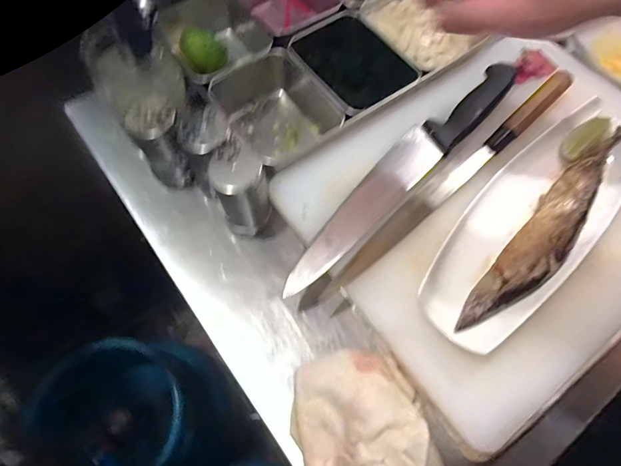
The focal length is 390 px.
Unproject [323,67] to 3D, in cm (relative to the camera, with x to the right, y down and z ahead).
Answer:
(1.6, -20.3, 47.5)

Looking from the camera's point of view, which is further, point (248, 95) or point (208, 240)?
point (248, 95)

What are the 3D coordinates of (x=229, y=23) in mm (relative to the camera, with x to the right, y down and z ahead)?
(-109, -282, 523)

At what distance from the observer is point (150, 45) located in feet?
1.271

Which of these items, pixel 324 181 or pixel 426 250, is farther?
pixel 324 181

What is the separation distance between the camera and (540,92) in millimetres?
421

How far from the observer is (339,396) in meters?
0.323

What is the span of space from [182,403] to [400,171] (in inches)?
18.90

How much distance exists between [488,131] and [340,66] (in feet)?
0.628

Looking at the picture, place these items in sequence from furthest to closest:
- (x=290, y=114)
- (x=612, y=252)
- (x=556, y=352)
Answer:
(x=290, y=114)
(x=612, y=252)
(x=556, y=352)

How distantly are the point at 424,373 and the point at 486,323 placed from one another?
6.4cm

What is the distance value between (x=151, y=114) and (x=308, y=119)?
0.594ft

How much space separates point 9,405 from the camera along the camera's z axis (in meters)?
0.750

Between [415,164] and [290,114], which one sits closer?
[415,164]

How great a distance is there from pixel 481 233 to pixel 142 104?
337mm

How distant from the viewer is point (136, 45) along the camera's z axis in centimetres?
38.1

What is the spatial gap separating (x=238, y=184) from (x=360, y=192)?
0.408ft

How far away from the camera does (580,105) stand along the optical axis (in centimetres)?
40.3

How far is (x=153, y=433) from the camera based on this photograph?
0.626 m

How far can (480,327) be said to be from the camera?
1.016 feet

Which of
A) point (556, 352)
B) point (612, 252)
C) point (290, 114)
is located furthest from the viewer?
point (290, 114)

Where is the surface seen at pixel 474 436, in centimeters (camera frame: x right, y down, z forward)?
(12.6, 15.6, 29.7)

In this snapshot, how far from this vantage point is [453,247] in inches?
13.50
